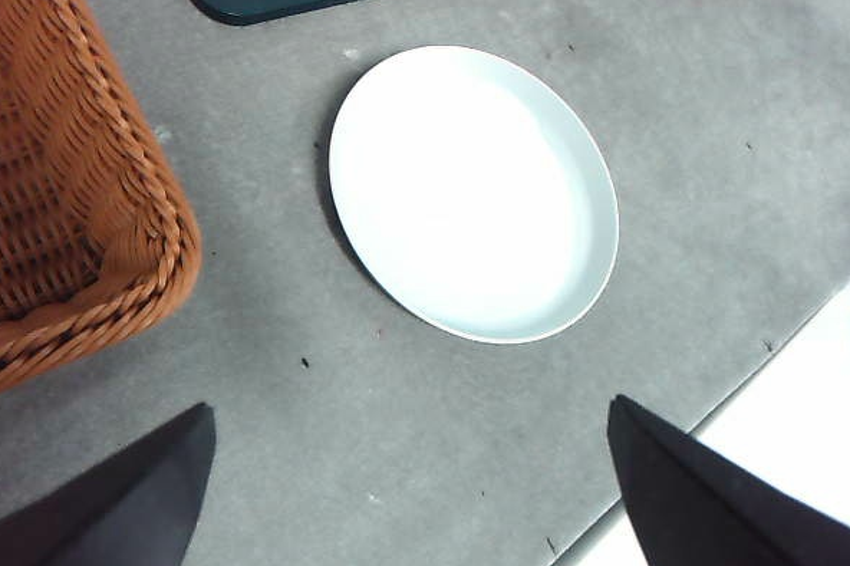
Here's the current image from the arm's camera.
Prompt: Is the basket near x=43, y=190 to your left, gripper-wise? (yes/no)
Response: yes

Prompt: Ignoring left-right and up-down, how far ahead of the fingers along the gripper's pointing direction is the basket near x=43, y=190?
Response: 18.5cm

